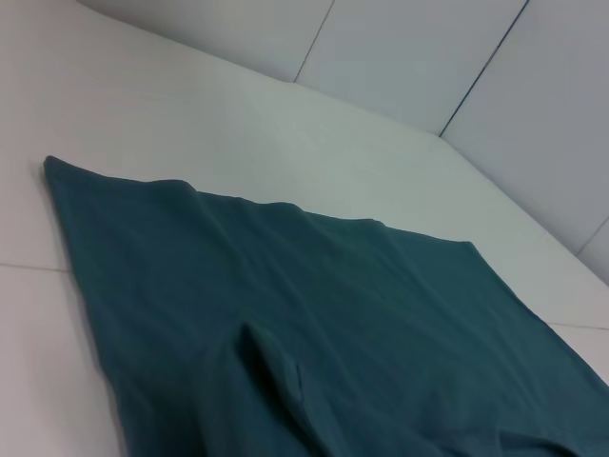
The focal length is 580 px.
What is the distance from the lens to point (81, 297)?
0.35 meters

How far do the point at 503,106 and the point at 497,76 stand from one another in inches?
2.49

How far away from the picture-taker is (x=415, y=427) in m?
0.39

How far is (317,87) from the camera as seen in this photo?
3.383 ft

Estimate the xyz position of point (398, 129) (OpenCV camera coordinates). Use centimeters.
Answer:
(19.0, -19.5, 110.3)

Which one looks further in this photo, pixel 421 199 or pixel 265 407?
pixel 421 199

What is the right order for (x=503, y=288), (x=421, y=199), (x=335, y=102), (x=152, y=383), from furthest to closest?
1. (x=335, y=102)
2. (x=421, y=199)
3. (x=503, y=288)
4. (x=152, y=383)

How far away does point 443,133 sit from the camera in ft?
4.01

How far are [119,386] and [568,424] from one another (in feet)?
1.23

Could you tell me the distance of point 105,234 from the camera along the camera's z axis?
40.4 centimetres

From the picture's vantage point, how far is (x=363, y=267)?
552 millimetres

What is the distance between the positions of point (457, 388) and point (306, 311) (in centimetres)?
13.2

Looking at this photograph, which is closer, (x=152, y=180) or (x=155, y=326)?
(x=155, y=326)

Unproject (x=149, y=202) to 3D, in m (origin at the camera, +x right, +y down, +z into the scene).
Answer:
(-0.119, -0.024, 0.466)

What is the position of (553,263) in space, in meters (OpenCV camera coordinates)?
(0.382, 0.046, 0.876)

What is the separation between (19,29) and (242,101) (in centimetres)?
28.1

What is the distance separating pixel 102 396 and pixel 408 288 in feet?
1.10

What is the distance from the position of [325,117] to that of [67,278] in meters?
0.64

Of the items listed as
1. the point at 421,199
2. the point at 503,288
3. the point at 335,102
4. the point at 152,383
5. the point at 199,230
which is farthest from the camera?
the point at 335,102

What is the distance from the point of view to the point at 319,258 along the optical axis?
0.53 m

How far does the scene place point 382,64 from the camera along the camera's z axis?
1.06 metres

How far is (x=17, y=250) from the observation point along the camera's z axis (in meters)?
0.36

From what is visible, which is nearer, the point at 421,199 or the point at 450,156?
the point at 421,199
